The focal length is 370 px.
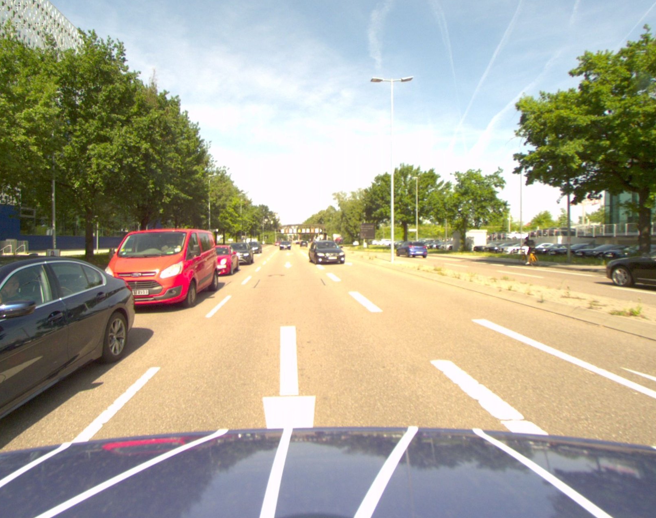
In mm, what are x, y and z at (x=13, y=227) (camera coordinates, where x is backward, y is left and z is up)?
(-34101, 31961, 3121)

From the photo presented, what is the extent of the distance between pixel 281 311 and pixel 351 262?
55.1ft

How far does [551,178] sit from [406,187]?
35.8 metres

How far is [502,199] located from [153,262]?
3762 cm

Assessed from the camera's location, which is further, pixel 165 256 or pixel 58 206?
pixel 58 206

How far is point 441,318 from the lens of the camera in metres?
7.64

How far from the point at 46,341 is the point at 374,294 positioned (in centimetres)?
876

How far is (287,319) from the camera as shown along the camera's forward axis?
303 inches

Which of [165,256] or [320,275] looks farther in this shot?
[320,275]

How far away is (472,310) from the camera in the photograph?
335 inches

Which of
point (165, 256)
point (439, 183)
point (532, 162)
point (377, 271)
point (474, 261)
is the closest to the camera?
point (165, 256)

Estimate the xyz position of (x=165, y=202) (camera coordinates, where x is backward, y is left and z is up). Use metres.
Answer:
(-27.82, 12.96, 4.46)

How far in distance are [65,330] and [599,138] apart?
23.9 meters

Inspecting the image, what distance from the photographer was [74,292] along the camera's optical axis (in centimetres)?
448

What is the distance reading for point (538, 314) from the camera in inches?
307

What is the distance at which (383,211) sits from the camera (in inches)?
2188

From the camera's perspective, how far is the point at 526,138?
22.7 meters

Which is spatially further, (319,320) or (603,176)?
(603,176)

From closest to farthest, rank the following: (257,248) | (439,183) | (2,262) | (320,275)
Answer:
(320,275) → (2,262) → (257,248) → (439,183)

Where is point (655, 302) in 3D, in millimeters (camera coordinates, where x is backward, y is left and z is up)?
(-10258, -8089, -1046)

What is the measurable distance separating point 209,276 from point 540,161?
68.0 ft

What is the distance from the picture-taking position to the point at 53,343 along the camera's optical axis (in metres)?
3.28

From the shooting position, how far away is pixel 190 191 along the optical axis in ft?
114
